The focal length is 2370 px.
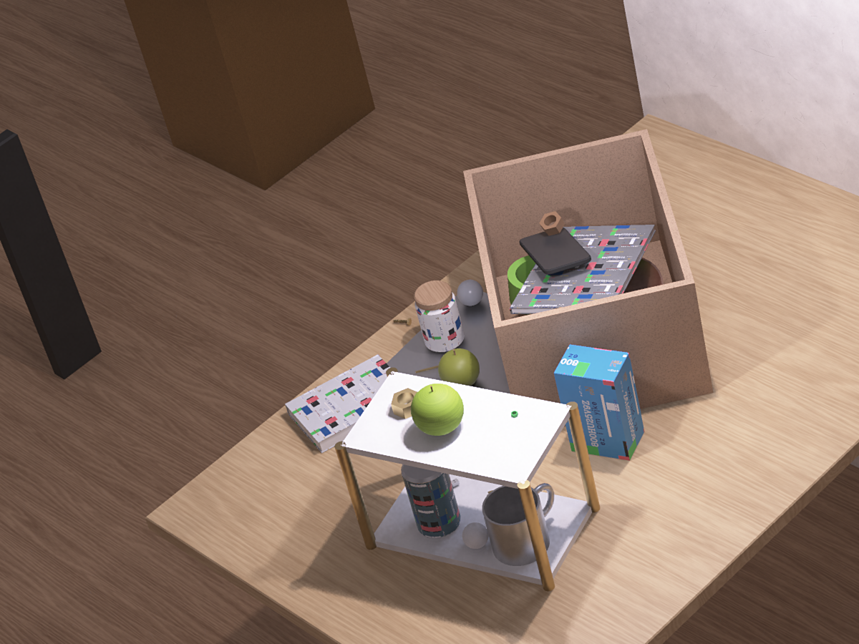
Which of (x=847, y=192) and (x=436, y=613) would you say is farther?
(x=847, y=192)

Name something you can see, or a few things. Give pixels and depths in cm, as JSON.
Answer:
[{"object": "book", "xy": [592, 277], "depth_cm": 361.1}]

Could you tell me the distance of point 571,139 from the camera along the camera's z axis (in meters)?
5.31

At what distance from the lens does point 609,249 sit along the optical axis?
367.3 centimetres

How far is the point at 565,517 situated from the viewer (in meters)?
3.45

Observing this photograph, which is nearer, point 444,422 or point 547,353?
point 444,422

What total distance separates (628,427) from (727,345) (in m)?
0.27

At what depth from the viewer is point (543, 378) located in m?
3.55

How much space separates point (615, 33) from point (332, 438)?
2180 mm

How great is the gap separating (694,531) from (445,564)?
1.190 feet

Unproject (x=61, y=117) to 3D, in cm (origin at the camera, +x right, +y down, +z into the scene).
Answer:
(-90.1, -50.0, 580.5)

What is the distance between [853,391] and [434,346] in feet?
2.22

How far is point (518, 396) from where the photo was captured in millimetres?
3377

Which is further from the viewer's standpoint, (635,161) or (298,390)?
(298,390)

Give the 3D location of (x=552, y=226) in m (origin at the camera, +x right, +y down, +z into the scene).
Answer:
(0.192, -0.150, 3.715)

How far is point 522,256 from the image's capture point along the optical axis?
3.90m

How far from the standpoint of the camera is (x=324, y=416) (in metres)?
3.71

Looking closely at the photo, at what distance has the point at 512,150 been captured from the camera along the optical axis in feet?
17.47
